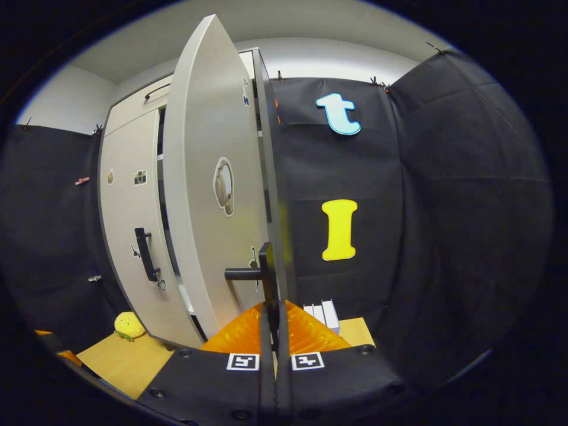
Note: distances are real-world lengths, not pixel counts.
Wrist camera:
point (165, 157) distance from point (171, 158):
0.5cm
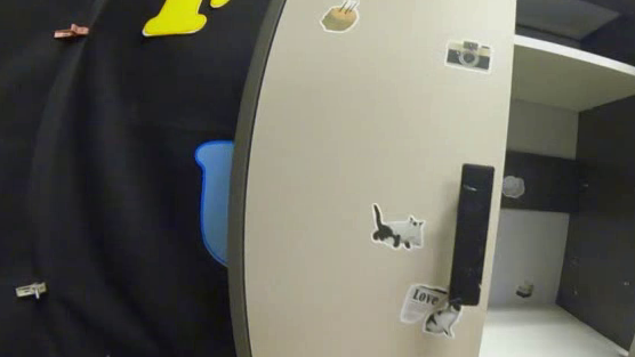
point (217, 278) distance from point (282, 164):
53.3cm
